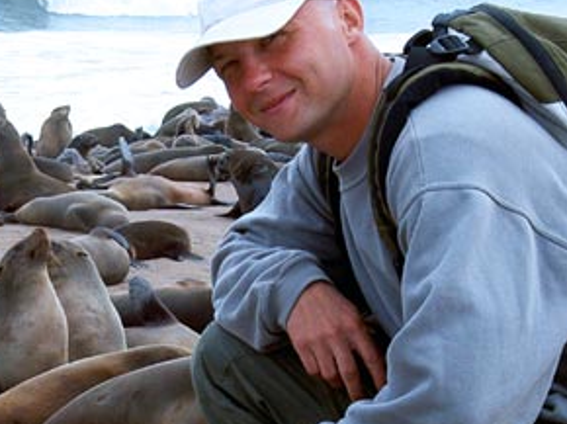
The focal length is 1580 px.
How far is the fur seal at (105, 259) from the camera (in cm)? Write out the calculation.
Opposite edges: (90, 231), (126, 278)
Real size ~ 31.3 cm
Size in the image = sqrt((126 - 90)**2 + (278 - 231)**2) = 59 px
Distance from the camera = focal length * real size / size in the image = 1580 * 31.3 / 59 = 838.2 cm
